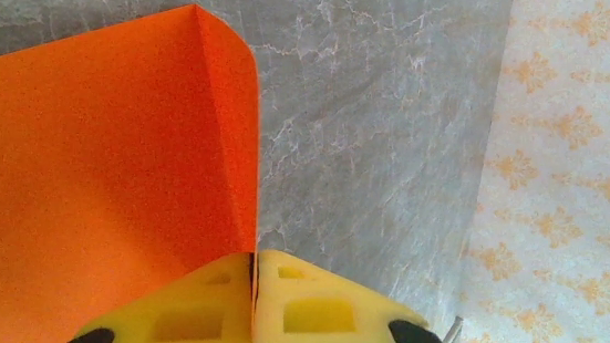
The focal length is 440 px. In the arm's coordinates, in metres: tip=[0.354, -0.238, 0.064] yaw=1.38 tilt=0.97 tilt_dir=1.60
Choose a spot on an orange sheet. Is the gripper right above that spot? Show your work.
Orange sheet: pixel (83, 165)
Where the gripper would land: (131, 215)
Offset right in the picture ≈ -0.012 m
Offset up in the picture ≈ 0.018 m
Picture right, in the arm's axes = (cos(yaw), sin(yaw)) = (cos(1.38), sin(1.38)) = (0.190, 0.982)
Picture up, in the arm's axes = (-sin(yaw), cos(yaw)) = (-0.982, 0.190)
Move = offset right × picture right + offset up × picture up = -0.012 × (0.190, 0.982) + 0.018 × (-0.982, 0.190) = (-0.020, -0.008) m
New position = tip + move = (0.354, -0.238) + (-0.020, -0.008) = (0.334, -0.246) m
Length of the move = √((-0.020)² + (-0.008)²) = 0.022 m
Lined up (within 0.02 m)? 0.022 ≥ 0.02, so no
